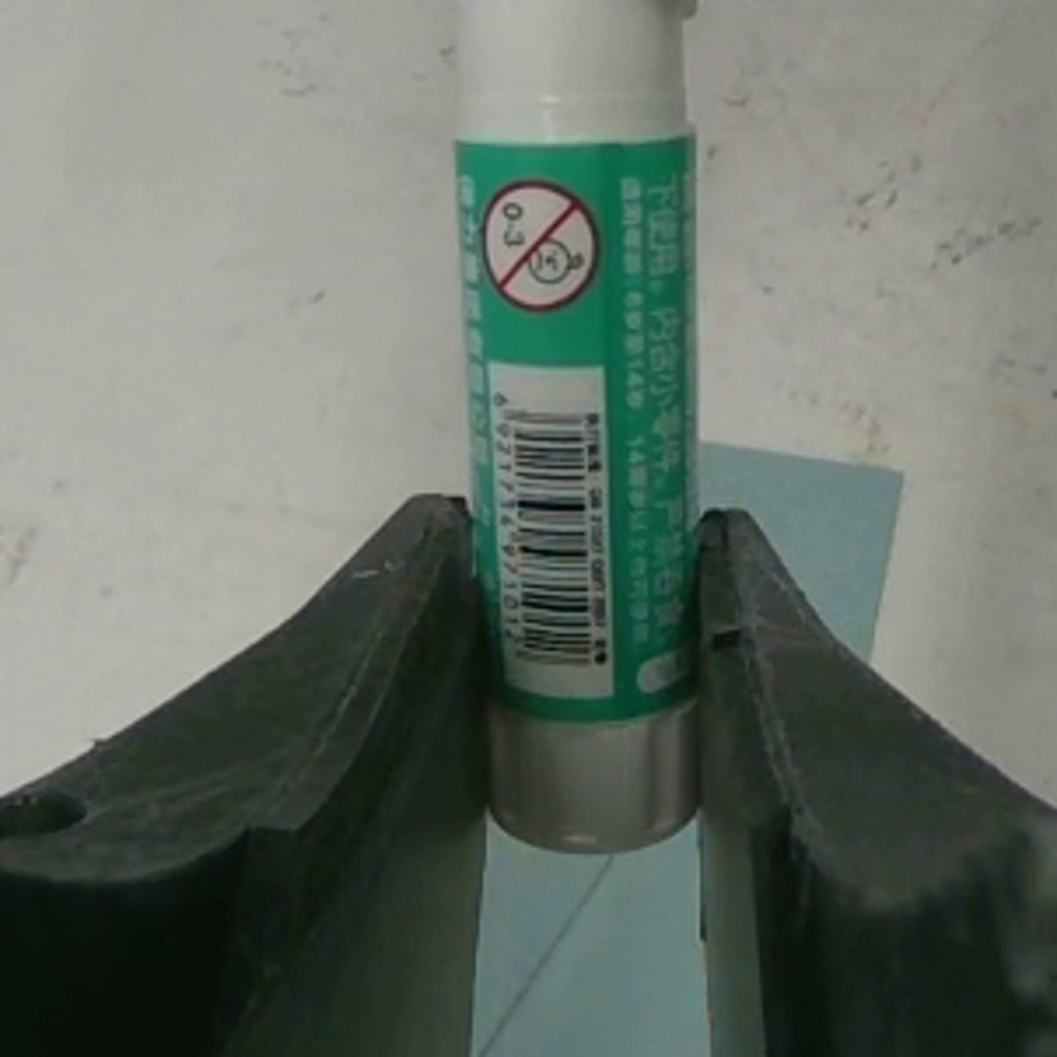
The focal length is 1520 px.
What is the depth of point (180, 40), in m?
0.515
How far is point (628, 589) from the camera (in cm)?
12.0
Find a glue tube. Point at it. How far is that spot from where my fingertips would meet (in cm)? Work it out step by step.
Where the fingertips would meet: at (590, 541), depth: about 14.9 cm
Glue tube: at (572, 120), depth: about 11.2 cm
Forward = object depth - fingertip depth = 11.2 - 14.9 = -3.7 cm
Right of the fingertips: about 0.0 cm
Down from the fingertips: about -3.5 cm
Total distance = sqrt(forward^2 + right^2 + down^2) = sqrt((-3.7)^2 + 0.0^2 + (-3.5)^2) = 5.1 cm
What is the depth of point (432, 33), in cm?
49.4
